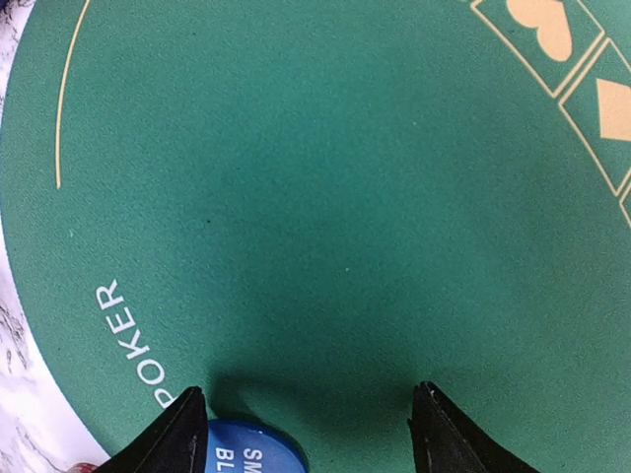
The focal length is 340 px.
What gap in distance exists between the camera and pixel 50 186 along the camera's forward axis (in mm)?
96

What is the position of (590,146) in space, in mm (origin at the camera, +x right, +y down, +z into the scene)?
(101, -31, 89)

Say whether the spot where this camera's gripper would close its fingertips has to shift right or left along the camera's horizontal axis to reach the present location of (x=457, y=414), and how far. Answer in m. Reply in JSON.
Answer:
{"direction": "right", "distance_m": 0.037}

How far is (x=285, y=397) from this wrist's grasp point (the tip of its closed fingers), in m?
0.009

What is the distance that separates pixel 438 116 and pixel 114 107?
0.102 metres

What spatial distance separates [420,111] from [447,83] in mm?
14

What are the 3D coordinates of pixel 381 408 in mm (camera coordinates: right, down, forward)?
(24, 56, 97)

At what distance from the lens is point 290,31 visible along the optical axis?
91 mm

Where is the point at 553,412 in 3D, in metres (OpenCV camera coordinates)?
(0.097, 0.070, 0.096)

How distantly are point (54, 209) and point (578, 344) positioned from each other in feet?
0.644

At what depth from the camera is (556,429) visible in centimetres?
9.6

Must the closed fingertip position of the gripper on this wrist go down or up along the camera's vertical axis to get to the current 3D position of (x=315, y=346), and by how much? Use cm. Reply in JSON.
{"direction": "up", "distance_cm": 1.9}

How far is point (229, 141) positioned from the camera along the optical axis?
93 millimetres

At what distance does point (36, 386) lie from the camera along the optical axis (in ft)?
0.340

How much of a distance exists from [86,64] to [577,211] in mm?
180

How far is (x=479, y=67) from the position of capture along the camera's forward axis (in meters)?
0.089

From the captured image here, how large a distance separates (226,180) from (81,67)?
0.241ft

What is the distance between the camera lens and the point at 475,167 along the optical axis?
9.2cm

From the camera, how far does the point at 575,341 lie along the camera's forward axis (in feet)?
0.308

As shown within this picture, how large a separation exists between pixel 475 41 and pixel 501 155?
38 millimetres

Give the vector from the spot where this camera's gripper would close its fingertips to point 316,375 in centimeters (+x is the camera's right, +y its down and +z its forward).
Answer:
(0.2, -0.9, 0.3)

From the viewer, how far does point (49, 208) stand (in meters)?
0.097
